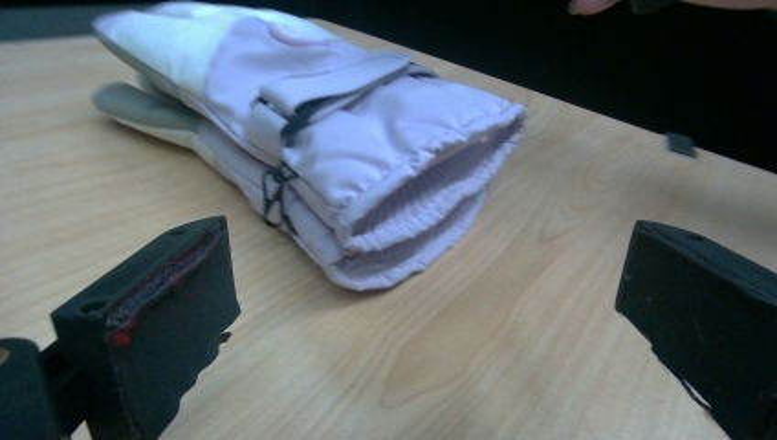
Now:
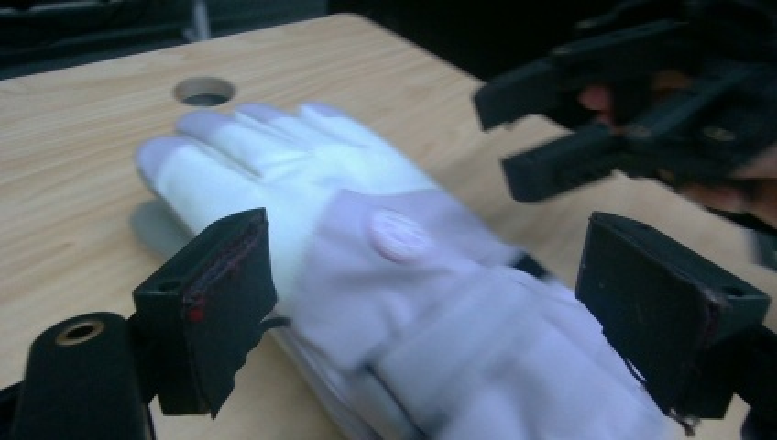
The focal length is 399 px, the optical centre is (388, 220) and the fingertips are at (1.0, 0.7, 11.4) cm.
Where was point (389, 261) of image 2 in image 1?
[284, 44]
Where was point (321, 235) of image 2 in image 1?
[231, 34]
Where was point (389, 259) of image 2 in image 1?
[285, 43]
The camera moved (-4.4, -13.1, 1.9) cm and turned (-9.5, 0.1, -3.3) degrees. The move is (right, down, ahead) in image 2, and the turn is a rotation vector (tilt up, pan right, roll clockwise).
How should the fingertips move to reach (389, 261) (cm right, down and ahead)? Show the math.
Same point in image 1: (284, 44)
Lens distortion: small
Without the rotation = (284, 44) rotated by (9.5, -0.1, 3.3) degrees = (287, -49)
Shift in y = -49 − 261 = -310 px
Pixels from centre = -49 − 220 = -269 px
Depth = (focal length × move down − pixels from centre × move ahead) / shift = (399 × (-13.1) − (-269) × 1.9) / (-310) = (-5226.9 − (-511.1)) / (-310) = -4715.8 / (-310) = 15.2 cm
Right of the camera = (x − centre x) × depth / focal length = (389 − 388) × 15.2 / 399 = 0.0 cm
Down from the camera = (y − centre y) × depth / focal length = (261 − 220) × 15.2 / 399 = 1.6 cm
From the fingertips = (right, down, depth) − fingertips = (0.0, 1.6, 15.2) − (1.0, 0.7, 11.4) = (-1.0, 0.9, 3.8) cm
Between the fingers? no
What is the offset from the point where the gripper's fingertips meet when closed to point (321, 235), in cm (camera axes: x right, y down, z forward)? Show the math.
Same point in image 1: (231, 34)
Lens distortion: small
Without the rotation = (231, 34) rotated by (9.5, -0.1, 3.3) degrees = (228, -64)
Shift in y = -64 − 235 = -299 px
Pixels from centre = -64 − 220 = -284 px
Depth = (focal length × move down − pixels from centre × move ahead) / shift = (399 × (-13.1) − (-284) × 1.9) / (-299) = (-5226.9 − (-539.6)) / (-299) = -4687.3 / (-299) = 15.7 cm
Right of the camera = (x − centre x) × depth / focal length = (321 − 388) × 15.7 / 399 = -2.6 cm
Down from the camera = (y − centre y) × depth / focal length = (235 − 220) × 15.7 / 399 = 0.6 cm
From the fingertips = (right, down, depth) − fingertips = (-2.6, 0.6, 15.7) − (1.0, 0.7, 11.4) = (-3.6, -0.1, 4.3) cm
Between the fingers? no
